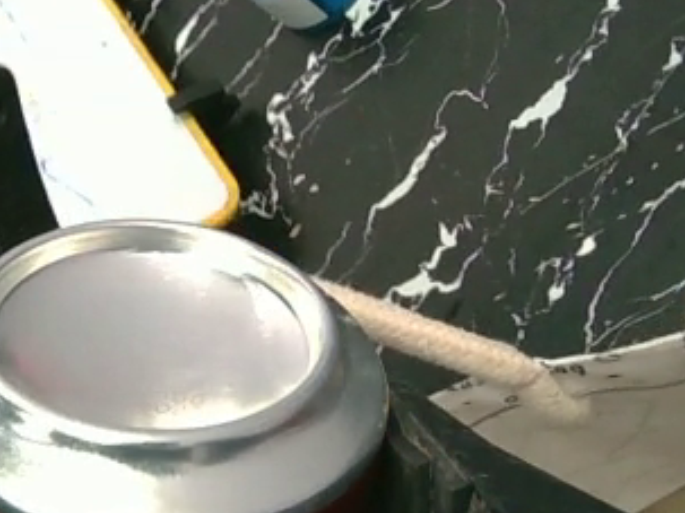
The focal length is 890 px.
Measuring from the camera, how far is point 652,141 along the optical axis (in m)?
0.38

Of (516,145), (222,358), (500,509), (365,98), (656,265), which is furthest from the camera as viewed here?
(365,98)

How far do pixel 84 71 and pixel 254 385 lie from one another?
450mm

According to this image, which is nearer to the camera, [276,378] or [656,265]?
[276,378]

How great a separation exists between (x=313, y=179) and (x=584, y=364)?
0.862 feet

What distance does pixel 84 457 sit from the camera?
0.09 meters

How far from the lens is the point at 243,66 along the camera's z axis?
0.51 metres

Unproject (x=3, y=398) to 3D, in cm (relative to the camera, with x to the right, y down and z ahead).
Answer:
(-3.9, 1.6, 9.7)

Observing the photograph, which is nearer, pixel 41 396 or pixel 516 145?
pixel 41 396

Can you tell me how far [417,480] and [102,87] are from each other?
0.44 meters

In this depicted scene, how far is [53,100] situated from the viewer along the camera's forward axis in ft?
1.65

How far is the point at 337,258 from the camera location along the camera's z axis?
0.44 meters

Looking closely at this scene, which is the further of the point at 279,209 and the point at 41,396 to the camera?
the point at 279,209

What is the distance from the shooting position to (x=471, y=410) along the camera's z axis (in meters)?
0.26

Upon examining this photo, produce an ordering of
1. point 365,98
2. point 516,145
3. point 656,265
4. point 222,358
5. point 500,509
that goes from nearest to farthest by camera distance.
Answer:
point 500,509 < point 222,358 < point 656,265 < point 516,145 < point 365,98

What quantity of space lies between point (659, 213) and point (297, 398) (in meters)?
0.29

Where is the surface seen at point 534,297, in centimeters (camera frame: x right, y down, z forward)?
(7.8, 1.7, 38.5)

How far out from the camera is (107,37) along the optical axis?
53.3 centimetres

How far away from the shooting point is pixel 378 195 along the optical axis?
44.0 centimetres

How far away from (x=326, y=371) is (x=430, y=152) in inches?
12.91

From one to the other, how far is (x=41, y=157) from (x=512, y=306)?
26.2 cm

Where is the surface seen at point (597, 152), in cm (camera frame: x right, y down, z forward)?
(10.4, -4.3, 39.0)

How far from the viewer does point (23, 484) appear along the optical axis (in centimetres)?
9.2
